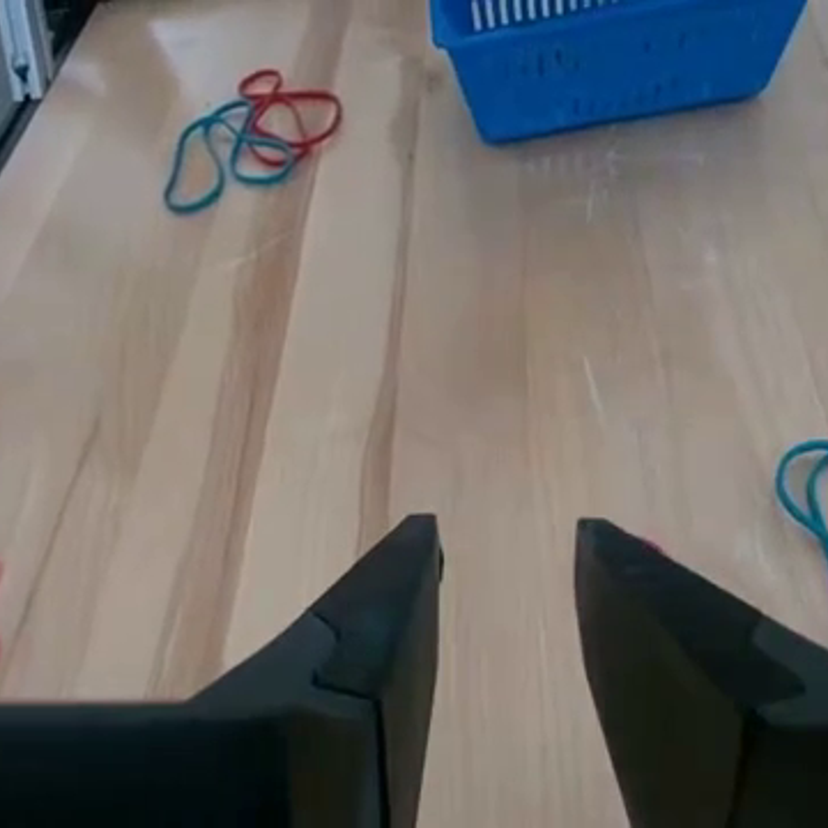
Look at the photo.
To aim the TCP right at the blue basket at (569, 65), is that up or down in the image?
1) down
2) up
2
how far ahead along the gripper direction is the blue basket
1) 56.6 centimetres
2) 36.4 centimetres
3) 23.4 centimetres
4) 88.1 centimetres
3
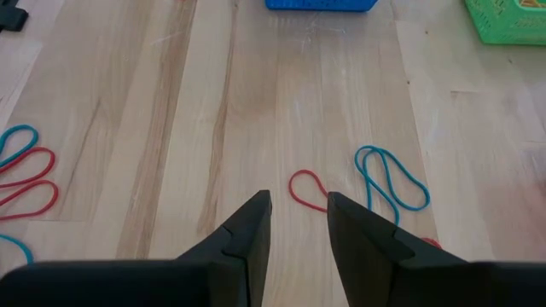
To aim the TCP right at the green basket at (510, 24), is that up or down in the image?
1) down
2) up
2
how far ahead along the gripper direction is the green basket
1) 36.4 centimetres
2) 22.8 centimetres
2
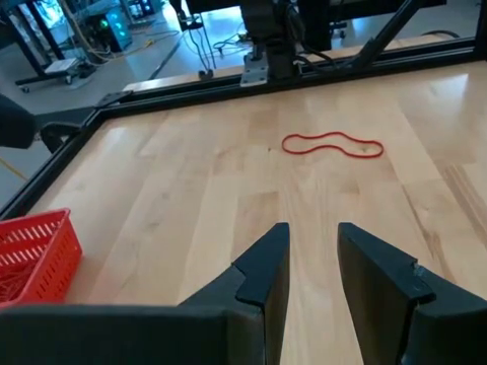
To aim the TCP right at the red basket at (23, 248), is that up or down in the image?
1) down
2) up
1
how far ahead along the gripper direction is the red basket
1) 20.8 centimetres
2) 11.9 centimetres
1
